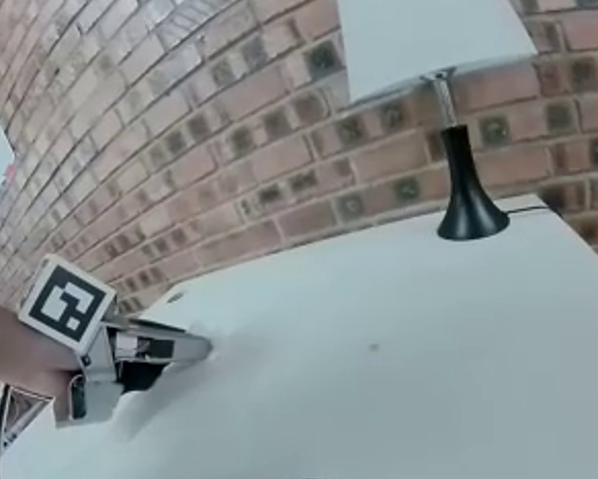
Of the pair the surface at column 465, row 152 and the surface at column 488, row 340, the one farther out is the surface at column 465, row 152.
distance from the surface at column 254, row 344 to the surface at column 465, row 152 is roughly 34.6 cm
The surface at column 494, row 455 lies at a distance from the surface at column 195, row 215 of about 68.5 cm.
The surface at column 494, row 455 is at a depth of 11.9 cm.
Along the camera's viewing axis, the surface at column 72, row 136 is 72.2 cm out.
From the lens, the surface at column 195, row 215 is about 69.3 cm away.
